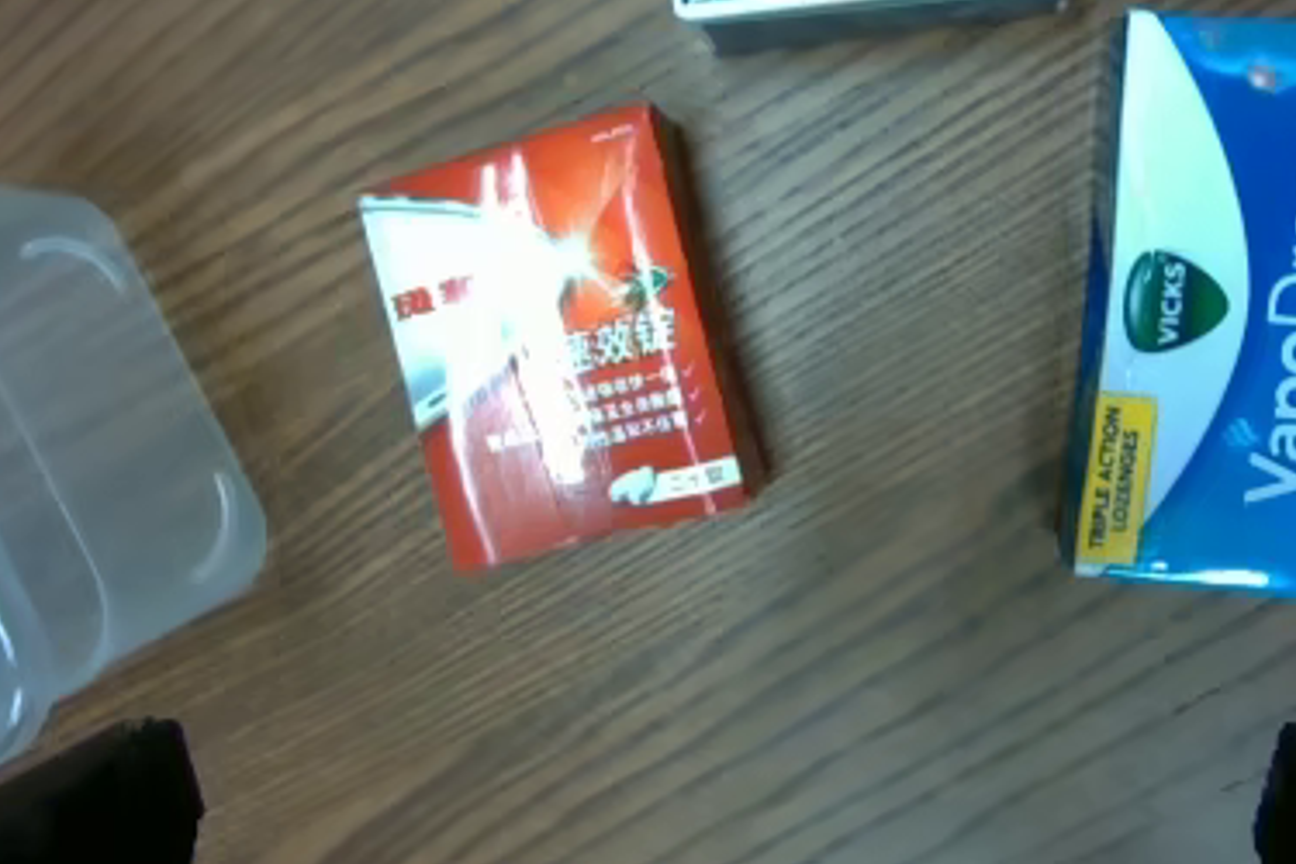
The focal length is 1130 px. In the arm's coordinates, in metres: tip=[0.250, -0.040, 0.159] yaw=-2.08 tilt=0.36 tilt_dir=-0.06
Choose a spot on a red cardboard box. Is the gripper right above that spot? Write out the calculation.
Red cardboard box: pixel (578, 426)
Spot straight below the gripper: (833, 448)
Offset right in the image ≈ -0.053 m
Offset up in the image ≈ 0.008 m
Image right, in the arm's axes = (cos(yaw), sin(yaw)) = (cos(-2.08), sin(-2.08)) = (-0.487, -0.873)
Image up, in the arm's axes = (-sin(yaw), cos(yaw)) = (0.873, -0.487)
Move = offset right × image right + offset up × image up = -0.053 × (-0.487, -0.873) + 0.008 × (0.873, -0.487) = (0.033, 0.042) m
New position = tip + move = (0.250, -0.040) + (0.033, 0.042) = (0.283, 0.002) m
Length of the move = √(0.033² + 0.042²) = 0.053 m
Lined up (within 0.02 m)? 0.053 ≥ 0.02, so no
